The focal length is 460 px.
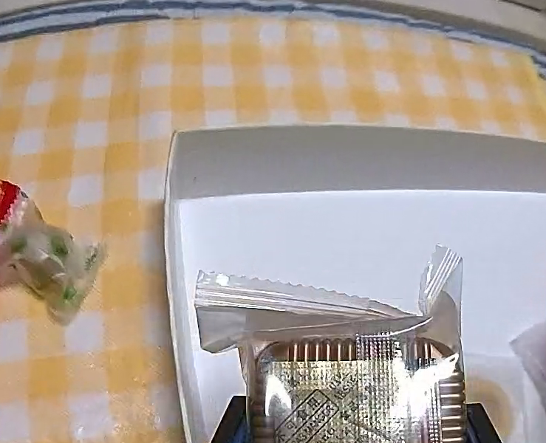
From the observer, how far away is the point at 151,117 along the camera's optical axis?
273mm

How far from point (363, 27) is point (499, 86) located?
4.72 inches

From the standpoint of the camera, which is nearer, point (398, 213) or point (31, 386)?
point (31, 386)

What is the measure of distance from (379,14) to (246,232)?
0.243 metres

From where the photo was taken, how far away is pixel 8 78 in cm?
27.3

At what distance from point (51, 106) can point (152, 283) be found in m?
0.138

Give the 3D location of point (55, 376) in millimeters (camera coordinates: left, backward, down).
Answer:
(102, -192, 65)

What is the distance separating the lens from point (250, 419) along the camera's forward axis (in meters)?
0.097

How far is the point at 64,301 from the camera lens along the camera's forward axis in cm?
20.7

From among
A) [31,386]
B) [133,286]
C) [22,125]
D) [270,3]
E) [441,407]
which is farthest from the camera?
[270,3]

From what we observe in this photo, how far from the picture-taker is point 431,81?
0.331 metres

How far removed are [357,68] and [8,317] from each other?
269 millimetres

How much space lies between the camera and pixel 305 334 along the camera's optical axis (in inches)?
4.07

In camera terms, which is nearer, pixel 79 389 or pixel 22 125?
pixel 79 389

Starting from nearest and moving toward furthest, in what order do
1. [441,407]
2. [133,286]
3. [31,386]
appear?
1. [441,407]
2. [31,386]
3. [133,286]

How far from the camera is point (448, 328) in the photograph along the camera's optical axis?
0.326ft

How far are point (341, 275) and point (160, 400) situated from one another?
0.358 feet

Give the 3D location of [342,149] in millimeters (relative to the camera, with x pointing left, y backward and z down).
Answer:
(-35, -242, -38)

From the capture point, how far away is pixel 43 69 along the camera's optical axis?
279 mm

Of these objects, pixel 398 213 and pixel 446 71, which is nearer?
pixel 398 213

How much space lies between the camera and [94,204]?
24.0 cm

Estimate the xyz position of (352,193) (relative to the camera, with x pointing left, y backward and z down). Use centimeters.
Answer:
(-4.4, -26.6, -1.6)

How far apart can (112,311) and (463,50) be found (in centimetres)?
32.8
